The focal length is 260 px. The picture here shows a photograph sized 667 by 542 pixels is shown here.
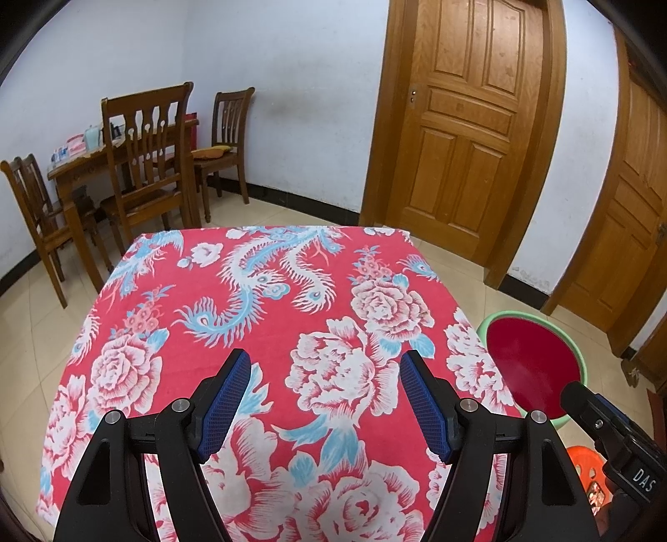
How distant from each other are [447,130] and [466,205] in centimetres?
48.6

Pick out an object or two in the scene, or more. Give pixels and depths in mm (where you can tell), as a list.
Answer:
- wooden table (83, 166)
- red flowered cloth (267, 300): 335 mm

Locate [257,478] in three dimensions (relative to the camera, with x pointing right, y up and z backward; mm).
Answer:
(-60, -164, -166)

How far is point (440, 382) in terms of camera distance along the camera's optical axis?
0.282 feet

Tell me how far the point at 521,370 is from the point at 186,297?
65.4 cm

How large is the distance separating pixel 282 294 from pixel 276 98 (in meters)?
1.70

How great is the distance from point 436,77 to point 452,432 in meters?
1.71

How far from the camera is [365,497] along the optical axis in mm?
161

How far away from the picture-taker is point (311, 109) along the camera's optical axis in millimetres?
1359

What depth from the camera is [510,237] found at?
3.750 feet

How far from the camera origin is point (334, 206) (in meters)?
1.68

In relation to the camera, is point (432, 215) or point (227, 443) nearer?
point (227, 443)

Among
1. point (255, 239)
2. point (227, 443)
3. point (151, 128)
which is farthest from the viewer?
point (151, 128)

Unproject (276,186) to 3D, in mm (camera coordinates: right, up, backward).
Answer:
(-387, 745, -1823)

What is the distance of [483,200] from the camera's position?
1.31m

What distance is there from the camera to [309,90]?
50.49 inches

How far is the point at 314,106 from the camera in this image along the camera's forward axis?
1335 mm

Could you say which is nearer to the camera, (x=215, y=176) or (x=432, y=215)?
(x=432, y=215)
